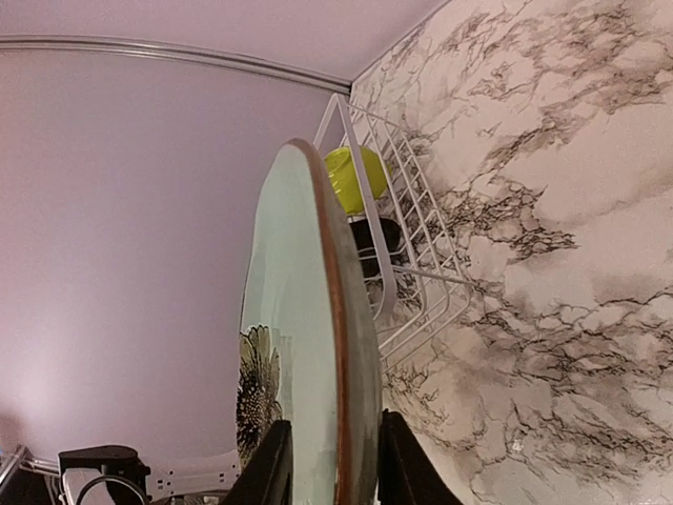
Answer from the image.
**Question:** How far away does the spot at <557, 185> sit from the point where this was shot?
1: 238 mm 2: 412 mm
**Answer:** 1: 238 mm

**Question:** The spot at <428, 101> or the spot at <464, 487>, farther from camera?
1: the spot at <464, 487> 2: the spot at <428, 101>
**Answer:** 2: the spot at <428, 101>

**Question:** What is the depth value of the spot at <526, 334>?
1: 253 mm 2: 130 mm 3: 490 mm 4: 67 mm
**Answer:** 1: 253 mm

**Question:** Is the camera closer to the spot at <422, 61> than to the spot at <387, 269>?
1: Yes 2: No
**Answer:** 2: No

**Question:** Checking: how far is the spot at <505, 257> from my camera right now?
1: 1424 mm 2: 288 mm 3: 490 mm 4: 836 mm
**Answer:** 2: 288 mm

